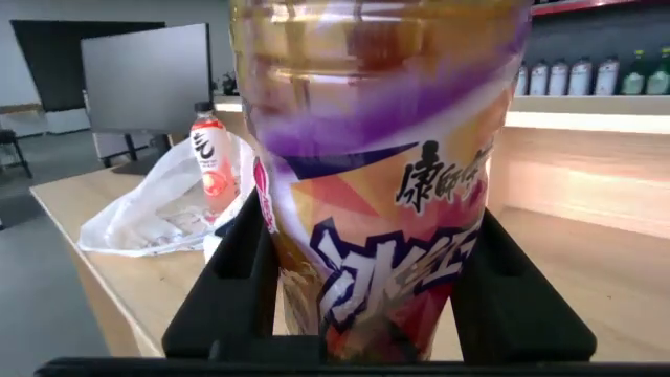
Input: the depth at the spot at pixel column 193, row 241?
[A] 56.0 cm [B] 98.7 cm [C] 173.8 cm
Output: [A]
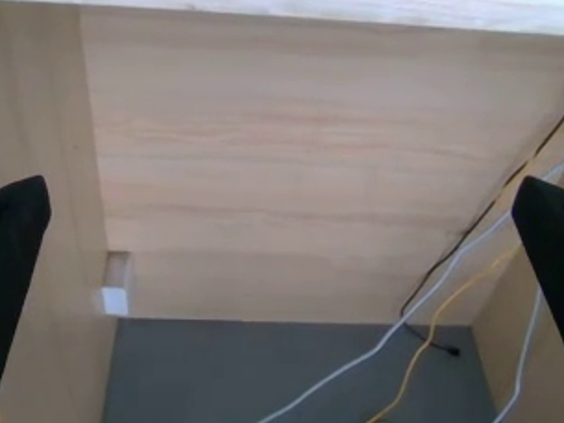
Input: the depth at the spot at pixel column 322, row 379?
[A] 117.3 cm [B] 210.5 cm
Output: [A]
